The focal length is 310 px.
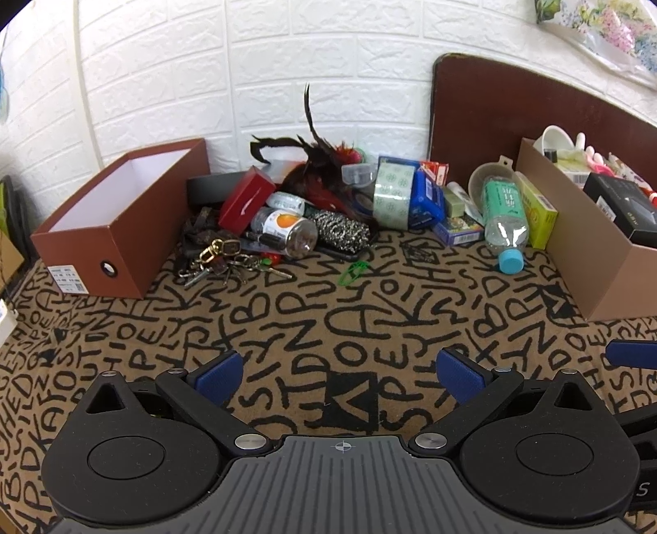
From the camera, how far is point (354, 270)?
1.113 feet

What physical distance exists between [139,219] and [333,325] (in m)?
0.246

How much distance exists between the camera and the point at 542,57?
31.9cm

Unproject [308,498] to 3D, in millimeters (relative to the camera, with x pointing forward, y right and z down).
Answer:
(43, -5, 38)

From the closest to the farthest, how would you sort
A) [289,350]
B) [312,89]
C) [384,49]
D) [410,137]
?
[289,350]
[384,49]
[312,89]
[410,137]

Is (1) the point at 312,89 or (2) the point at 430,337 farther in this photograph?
(1) the point at 312,89

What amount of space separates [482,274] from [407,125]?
261mm

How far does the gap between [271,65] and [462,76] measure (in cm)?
28.4

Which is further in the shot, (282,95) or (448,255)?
(282,95)

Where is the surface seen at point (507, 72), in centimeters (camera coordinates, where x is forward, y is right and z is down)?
(34.0, 25.7, -31.7)

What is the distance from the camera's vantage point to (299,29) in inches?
13.11

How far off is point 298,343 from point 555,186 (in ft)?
1.242

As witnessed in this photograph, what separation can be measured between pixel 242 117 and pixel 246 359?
0.376m

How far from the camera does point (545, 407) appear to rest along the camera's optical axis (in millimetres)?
62

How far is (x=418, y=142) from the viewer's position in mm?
448

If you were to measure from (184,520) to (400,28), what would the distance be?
510 millimetres

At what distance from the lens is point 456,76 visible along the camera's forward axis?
14.17 inches

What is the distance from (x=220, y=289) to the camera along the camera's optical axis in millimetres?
321

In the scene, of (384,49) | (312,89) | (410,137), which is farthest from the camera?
(410,137)

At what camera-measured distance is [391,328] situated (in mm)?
280

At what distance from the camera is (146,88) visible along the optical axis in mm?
371

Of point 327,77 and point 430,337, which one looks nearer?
point 430,337

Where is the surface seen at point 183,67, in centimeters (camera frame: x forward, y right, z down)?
(35.7, -25.0, -33.8)
